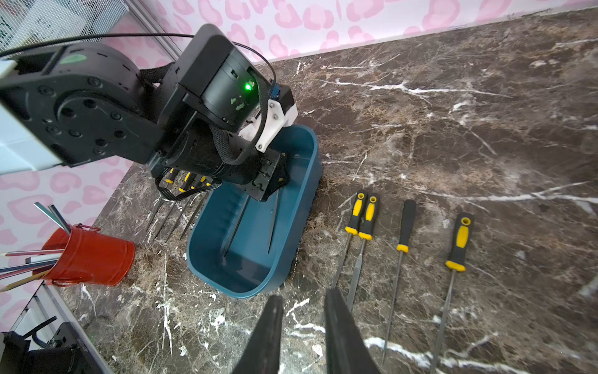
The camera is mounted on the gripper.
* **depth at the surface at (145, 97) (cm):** 17.6
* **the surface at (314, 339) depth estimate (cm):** 25.9
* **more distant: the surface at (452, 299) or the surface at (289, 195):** surface at (289, 195)
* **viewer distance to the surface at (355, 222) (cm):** 28.8
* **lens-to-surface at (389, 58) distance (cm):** 41.2
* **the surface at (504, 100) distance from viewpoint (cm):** 29.1
